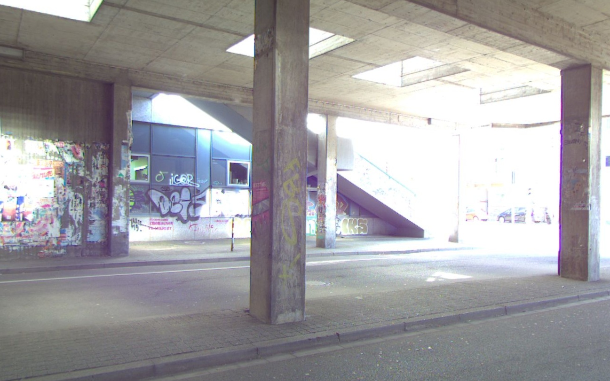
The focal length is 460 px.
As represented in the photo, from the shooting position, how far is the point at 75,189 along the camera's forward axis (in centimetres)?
1156

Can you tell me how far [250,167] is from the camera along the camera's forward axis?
18.2 ft

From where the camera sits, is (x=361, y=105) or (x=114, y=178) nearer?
(x=114, y=178)

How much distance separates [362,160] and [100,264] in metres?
11.7

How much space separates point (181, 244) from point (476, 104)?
11.2m

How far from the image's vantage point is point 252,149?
543 cm

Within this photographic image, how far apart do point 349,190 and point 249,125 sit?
50.3 ft

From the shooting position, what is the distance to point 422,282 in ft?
26.7

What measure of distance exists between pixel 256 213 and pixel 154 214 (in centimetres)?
1184

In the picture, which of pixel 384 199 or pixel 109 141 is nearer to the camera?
pixel 109 141

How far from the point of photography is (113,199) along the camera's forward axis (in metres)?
11.9

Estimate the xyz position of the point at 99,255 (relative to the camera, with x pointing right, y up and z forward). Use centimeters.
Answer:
(-522, -159, 1138)

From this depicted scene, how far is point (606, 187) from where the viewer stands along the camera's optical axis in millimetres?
45648

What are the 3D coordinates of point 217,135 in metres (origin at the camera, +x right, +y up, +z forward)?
(-3.40, 2.06, 17.69)

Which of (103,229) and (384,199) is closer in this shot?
(103,229)

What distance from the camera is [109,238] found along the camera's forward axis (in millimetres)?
11814

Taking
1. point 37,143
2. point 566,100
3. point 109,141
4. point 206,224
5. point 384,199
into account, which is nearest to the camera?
point 566,100

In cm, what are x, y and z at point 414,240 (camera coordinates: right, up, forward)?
(422, -190, 1837)

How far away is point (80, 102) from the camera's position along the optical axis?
11.6m

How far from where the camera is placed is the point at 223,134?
17.8 metres

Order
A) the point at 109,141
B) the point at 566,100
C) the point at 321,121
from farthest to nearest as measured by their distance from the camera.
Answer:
the point at 321,121 → the point at 109,141 → the point at 566,100

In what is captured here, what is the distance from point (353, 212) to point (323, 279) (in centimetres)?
1293

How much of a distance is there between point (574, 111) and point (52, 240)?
474 inches
